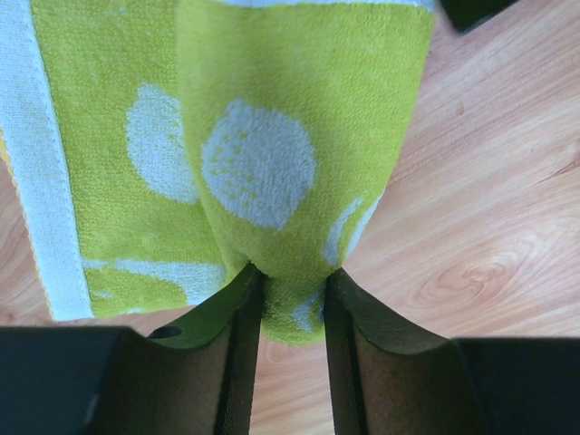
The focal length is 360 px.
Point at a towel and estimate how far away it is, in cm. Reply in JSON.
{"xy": [192, 140], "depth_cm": 10.7}
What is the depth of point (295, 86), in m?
0.093
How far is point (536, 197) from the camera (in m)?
0.140
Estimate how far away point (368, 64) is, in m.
0.094
